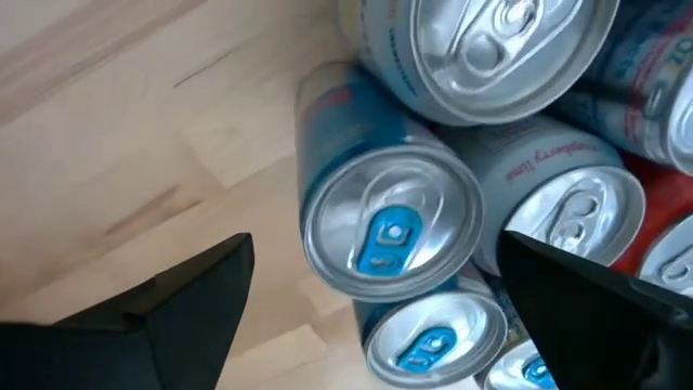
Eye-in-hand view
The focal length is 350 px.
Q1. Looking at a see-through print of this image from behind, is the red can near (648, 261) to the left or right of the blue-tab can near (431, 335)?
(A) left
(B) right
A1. A

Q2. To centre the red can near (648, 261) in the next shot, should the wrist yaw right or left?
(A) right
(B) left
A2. A

